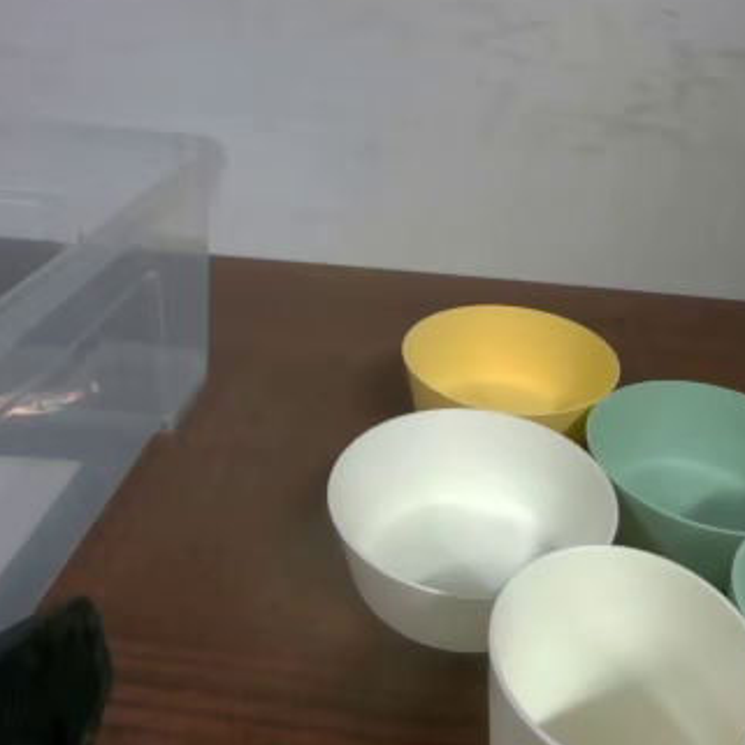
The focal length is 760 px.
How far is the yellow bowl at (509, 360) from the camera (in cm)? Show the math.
Actual size ≈ 12.0 cm
Opposite edges: (405, 346), (615, 384)
Size in the image = √((615 − 405)² + (384 − 346)²) = 213 px
Depth = focal length × actual size / size in the image = 760 × 12.0 / 213 = 42.8 cm
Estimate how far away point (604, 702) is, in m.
0.240
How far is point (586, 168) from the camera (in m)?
0.574
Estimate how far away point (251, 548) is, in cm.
33.6
